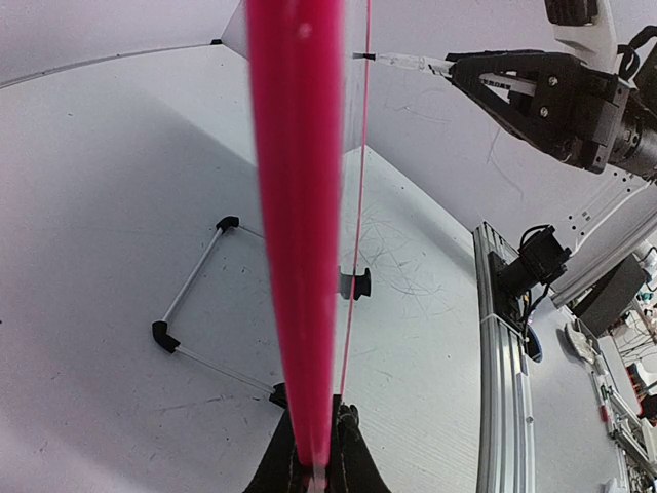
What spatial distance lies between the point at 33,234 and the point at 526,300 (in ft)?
2.359

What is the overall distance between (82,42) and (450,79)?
51.7 centimetres

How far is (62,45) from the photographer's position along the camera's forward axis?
0.352 metres

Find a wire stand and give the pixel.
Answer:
(191, 277)

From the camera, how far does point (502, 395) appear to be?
38.8 cm

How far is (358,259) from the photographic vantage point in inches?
17.08

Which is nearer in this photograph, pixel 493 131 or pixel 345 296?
pixel 345 296

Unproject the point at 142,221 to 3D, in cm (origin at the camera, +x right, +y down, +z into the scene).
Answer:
(-16.4, -1.7, 29.4)

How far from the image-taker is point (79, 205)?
0.263 metres

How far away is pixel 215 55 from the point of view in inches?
24.86

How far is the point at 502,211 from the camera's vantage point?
711 mm

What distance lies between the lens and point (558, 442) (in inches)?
15.69

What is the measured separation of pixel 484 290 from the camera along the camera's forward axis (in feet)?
1.860

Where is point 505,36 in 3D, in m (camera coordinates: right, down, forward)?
(0.360, -0.394, 0.532)

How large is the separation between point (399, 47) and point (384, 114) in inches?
5.73

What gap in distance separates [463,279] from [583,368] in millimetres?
461

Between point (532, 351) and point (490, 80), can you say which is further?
point (532, 351)

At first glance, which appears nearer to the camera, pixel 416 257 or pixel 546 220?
pixel 416 257
